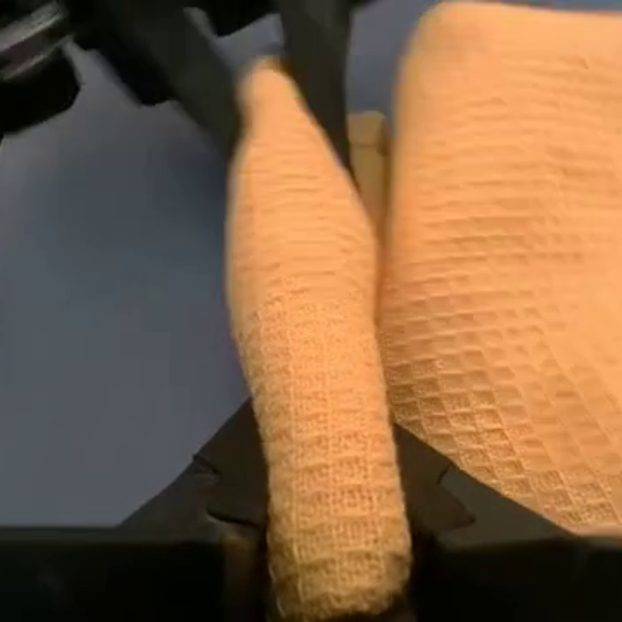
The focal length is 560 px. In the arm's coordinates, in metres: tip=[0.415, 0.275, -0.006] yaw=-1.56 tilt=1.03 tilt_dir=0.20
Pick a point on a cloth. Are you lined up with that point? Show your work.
Cloth: at (560, 320)
Where the gripper would land if lowered vertically: (307, 408)
Offset right in the picture ≈ 0.050 m
Offset up in the picture ≈ 0.012 m
Picture right, in the arm's axes = (cos(yaw), sin(yaw)) = (cos(-1.56), sin(-1.56)) = (0.011, -1.000)
Picture up, in the arm's axes = (-sin(yaw), cos(yaw)) = (1.000, 0.011)
Move = offset right × picture right + offset up × picture up = 0.050 × (0.011, -1.000) + 0.012 × (1.000, 0.011) = (0.013, -0.050) m
New position = tip + move = (0.415, 0.275) + (0.013, -0.050) = (0.428, 0.225) m
Distance to move = √(0.013² + (-0.050)²) = 0.052 m
Lined up (within 0.02 m)? 0.052 ≥ 0.02, so no
